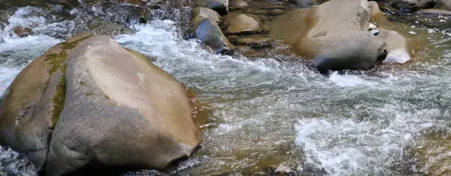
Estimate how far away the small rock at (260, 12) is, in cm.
1103.9
